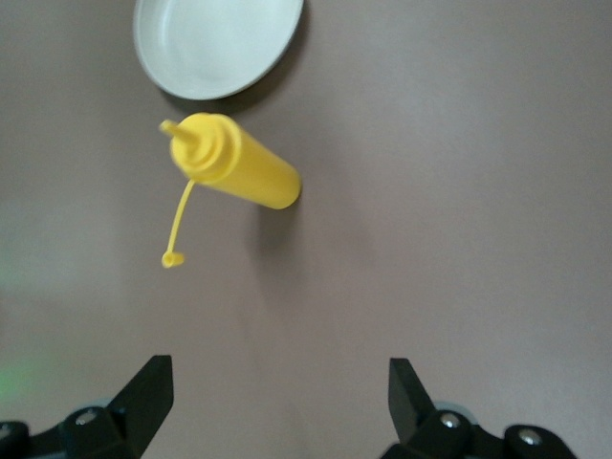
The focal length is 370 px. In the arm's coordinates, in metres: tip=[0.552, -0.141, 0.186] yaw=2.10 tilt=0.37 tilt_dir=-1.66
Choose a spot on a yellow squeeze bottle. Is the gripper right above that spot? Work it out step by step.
Yellow squeeze bottle: at (215, 153)
Where the gripper would land: (356, 312)
Error right in the image ≈ -0.059 m
Error up in the image ≈ 0.115 m
Image right, in the arm's axes = (cos(yaw), sin(yaw)) = (cos(2.10), sin(2.10)) = (-0.505, 0.863)
Image up, in the arm's axes = (-sin(yaw), cos(yaw)) = (-0.863, -0.505)
Move = error right * image right + error up * image up = -0.059 * (-0.505, 0.863) + 0.115 * (-0.863, -0.505) = (-0.069, -0.109) m
Goal = tip + move = (0.552, -0.141) + (-0.069, -0.109) = (0.483, -0.250) m
Distance to move = sqrt((-0.069)^2 + (-0.109)^2) = 0.129 m
Lined up (within 0.02 m)? 0.129 >= 0.02, so no
